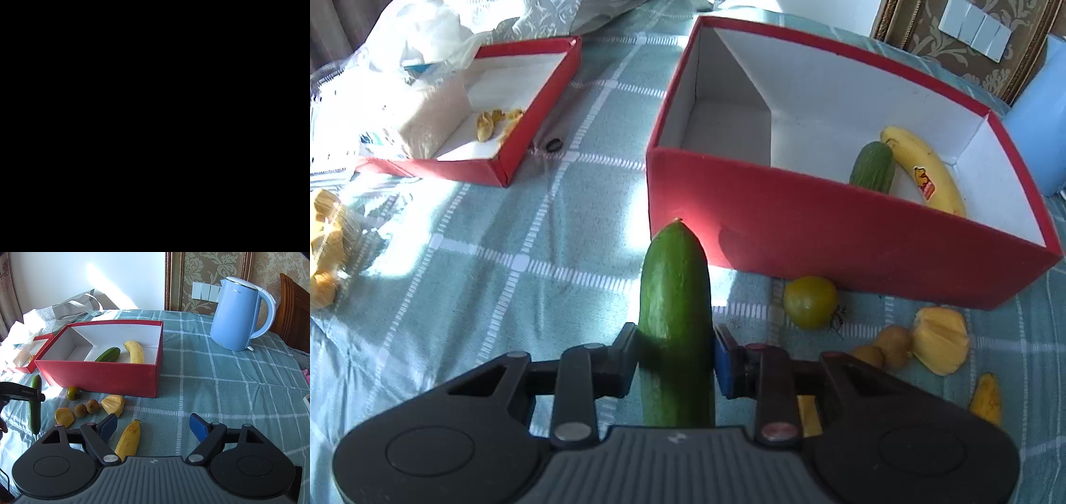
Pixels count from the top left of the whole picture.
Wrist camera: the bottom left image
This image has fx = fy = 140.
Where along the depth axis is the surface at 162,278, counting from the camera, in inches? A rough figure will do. 24 in.
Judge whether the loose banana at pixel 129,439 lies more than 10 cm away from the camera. Yep.
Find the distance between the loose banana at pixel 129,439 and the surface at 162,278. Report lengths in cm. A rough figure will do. 75 cm.
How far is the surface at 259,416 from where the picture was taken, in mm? 272 mm.
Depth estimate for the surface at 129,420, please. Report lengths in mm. 279 mm.
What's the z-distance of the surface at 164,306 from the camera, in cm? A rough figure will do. 66 cm.
